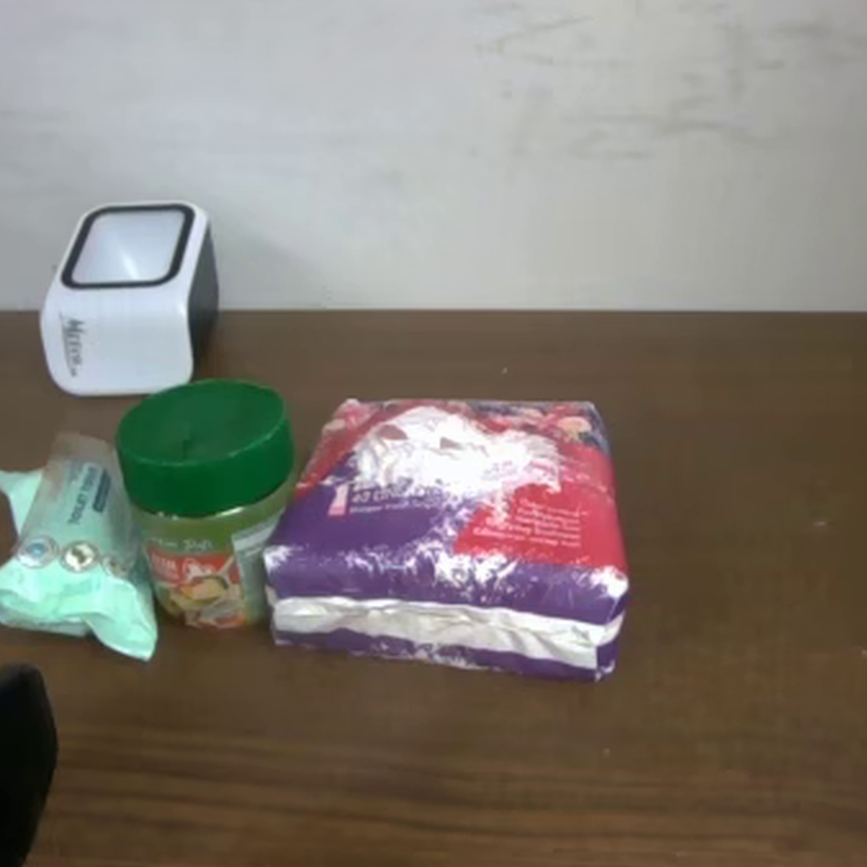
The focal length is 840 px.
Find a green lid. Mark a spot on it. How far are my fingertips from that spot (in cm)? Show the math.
Where the fingertips would meet: at (461, 712), depth: about 9.5 cm
Green lid: at (204, 443), depth: about 31.0 cm
Ahead = object depth - fingertip depth = 31.0 - 9.5 = 21.5 cm
Right of the fingertips: about -9.6 cm
Down from the fingertips: about -2.1 cm
Distance = sqrt(ahead^2 + right^2 + down^2) = sqrt(21.5^2 + (-9.6)^2 + (-2.1)^2) = 23.6 cm
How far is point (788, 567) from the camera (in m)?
0.37
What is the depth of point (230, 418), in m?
0.32
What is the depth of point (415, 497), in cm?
31.3
